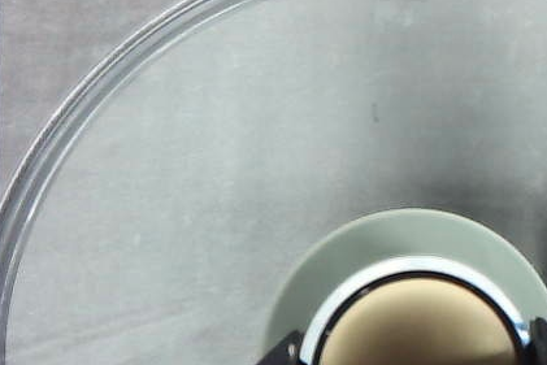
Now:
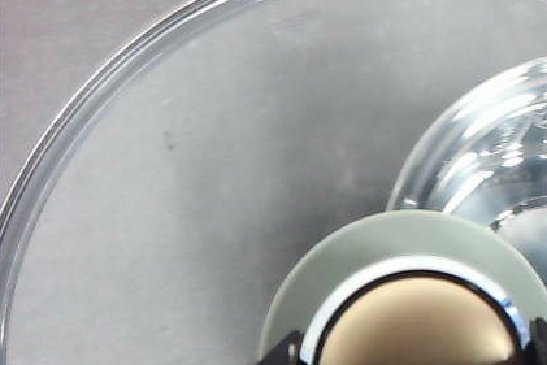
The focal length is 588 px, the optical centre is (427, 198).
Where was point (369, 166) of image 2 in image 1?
out of view
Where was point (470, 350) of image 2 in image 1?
moved
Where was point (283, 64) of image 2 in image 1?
[491, 57]
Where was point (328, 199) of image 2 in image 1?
[515, 196]
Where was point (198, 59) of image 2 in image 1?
[412, 40]
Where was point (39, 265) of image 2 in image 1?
[246, 206]
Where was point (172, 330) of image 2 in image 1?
hidden
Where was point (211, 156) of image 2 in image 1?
[411, 134]
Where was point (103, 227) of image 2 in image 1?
[306, 183]
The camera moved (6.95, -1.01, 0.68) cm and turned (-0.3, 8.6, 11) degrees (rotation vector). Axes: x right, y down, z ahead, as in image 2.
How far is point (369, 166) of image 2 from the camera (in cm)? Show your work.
In image 1: out of view, so can't triangulate
Depth ≈ 43.7 cm
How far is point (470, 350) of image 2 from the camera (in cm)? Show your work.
In image 1: it moved, so can't triangulate
Depth ≈ 10.8 cm
